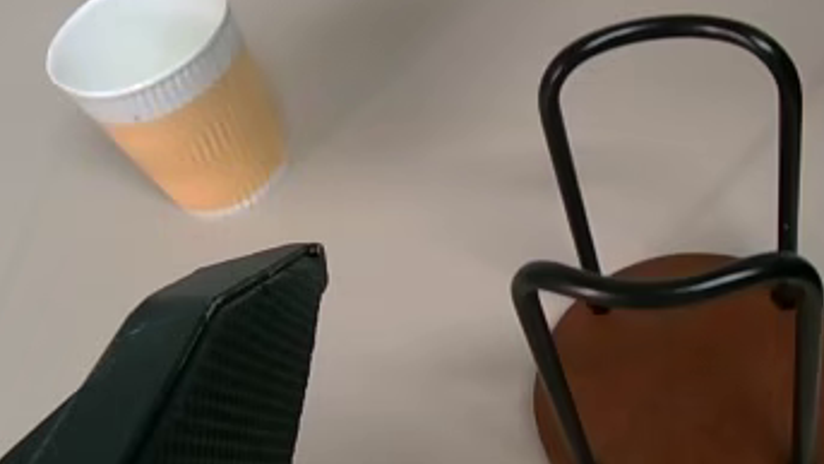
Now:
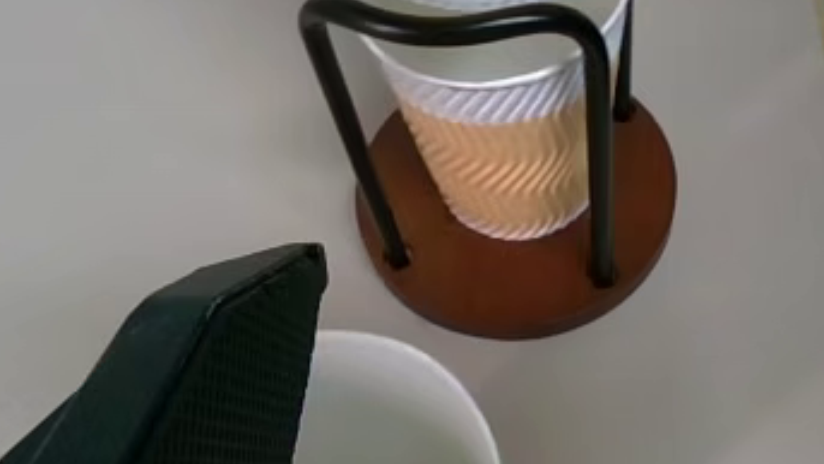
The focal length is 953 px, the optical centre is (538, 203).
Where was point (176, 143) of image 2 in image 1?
[353, 375]
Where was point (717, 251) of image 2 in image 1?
out of view
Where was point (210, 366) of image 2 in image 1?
on the gripper
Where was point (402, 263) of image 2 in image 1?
out of view
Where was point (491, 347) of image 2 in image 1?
out of view
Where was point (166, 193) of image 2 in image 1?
[351, 428]
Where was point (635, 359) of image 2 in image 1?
out of view
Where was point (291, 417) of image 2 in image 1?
on the gripper
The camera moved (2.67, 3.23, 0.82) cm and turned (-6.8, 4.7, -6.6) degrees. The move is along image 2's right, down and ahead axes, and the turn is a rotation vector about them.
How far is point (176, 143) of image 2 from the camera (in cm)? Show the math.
Same point in image 1: (353, 375)
Lens distortion: small
With the camera's turn undone = (353, 375) rotated by (6.8, -4.7, 6.6) degrees = (261, 236)
Parallax in y = 236 − 143 = 93 px
Pixels from centre = 236 − 203 = 33 px
Depth = (focal length × move down − pixels from centre × move ahead) / parallax = (953 × 3.23 − 33 × 0.82) / 93 = (3078.19 − 27.06) / 93 = 3051.13 / 93 = 32.8 cm
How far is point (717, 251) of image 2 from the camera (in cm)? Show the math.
Same point in image 1: out of view, so can't triangulate
Estimated depth ≈ 29.1 cm
